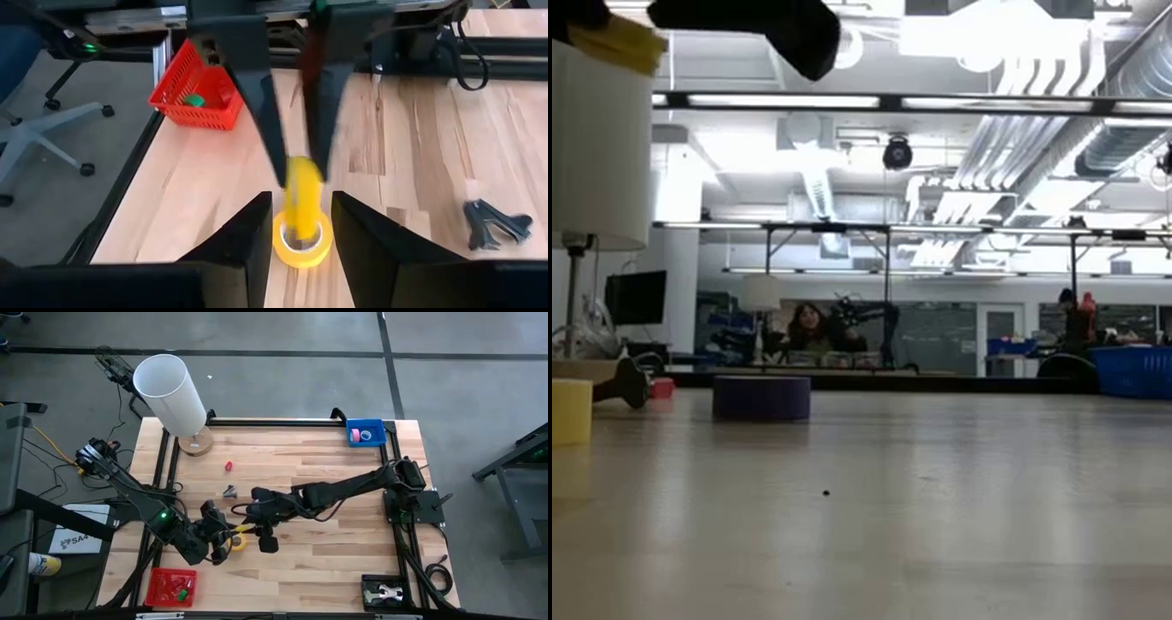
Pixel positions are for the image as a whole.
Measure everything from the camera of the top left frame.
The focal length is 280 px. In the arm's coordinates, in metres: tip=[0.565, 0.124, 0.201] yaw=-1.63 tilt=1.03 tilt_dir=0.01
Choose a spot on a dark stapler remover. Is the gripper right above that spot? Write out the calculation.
Dark stapler remover: pixel (497, 220)
Where the gripper would land: (307, 221)
Offset right in the image ≈ 0.188 m
Offset up in the image ≈ 0.064 m
Image right, in the arm's axes = (cos(yaw), sin(yaw)) = (cos(-1.63), sin(-1.63)) = (-0.059, -0.998)
Image up, in the arm's axes = (-sin(yaw), cos(yaw)) = (0.998, -0.059)
Move = offset right × image right + offset up × image up = 0.188 × (-0.059, -0.998) + 0.064 × (0.998, -0.059) = (0.053, -0.191) m
Goal = tip + move = (0.565, 0.124) + (0.053, -0.191) = (0.618, -0.067) m
Length of the move = √(0.053² + (-0.191)²) = 0.198 m
Lined up (within 0.02 m)? 0.198 ≥ 0.02, so no
